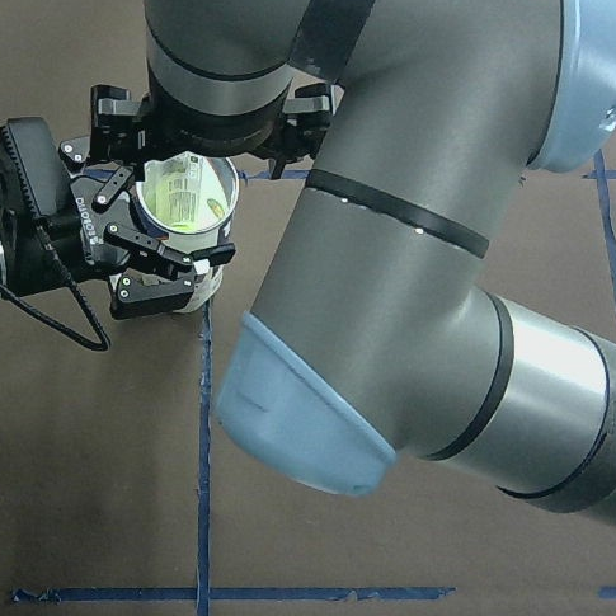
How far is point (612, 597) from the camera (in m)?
0.76
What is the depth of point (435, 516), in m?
0.78
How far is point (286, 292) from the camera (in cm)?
33.0
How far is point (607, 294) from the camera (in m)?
0.85
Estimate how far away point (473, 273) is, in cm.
33.5
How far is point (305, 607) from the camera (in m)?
0.76
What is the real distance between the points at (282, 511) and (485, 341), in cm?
48.6
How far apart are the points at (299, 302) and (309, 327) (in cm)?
1.0
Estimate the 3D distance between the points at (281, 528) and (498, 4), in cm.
56.6
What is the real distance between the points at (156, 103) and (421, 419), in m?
0.23
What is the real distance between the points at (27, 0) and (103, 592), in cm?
62.3
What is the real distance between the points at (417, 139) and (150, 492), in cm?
54.8
